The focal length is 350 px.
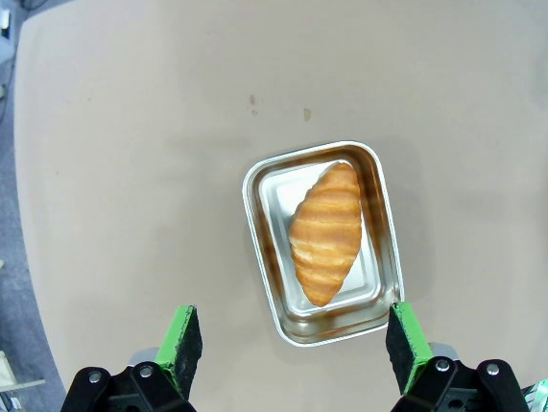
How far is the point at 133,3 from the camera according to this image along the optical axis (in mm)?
338

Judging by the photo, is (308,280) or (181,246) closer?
(308,280)

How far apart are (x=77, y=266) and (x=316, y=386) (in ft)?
1.07

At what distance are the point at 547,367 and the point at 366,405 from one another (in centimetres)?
30.8

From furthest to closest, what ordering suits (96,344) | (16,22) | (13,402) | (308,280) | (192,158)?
1. (13,402)
2. (16,22)
3. (96,344)
4. (192,158)
5. (308,280)

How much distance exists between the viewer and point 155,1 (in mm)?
337

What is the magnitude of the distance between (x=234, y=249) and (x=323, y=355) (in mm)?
163

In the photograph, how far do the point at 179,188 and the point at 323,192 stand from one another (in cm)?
15.0

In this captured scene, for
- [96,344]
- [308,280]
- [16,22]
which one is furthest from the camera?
[16,22]

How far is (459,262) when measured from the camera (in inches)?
14.21

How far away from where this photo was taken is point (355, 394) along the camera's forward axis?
38.2 cm

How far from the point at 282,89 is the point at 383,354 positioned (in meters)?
0.32

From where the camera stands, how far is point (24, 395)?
135.2 cm

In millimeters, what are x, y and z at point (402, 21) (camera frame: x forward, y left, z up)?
(333, -142, 207)

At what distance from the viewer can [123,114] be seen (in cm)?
35.2

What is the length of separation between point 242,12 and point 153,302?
0.34m

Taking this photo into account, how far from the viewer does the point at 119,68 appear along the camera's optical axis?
1.136ft

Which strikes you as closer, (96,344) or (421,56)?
(421,56)

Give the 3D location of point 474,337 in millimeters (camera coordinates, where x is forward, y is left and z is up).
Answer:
(371, -256, -167)

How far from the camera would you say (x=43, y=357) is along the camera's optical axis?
51.78 inches

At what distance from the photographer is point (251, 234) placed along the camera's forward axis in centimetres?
33.8

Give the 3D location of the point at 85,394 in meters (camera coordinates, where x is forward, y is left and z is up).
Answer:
(0.078, 0.054, -0.053)

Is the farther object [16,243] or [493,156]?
[16,243]
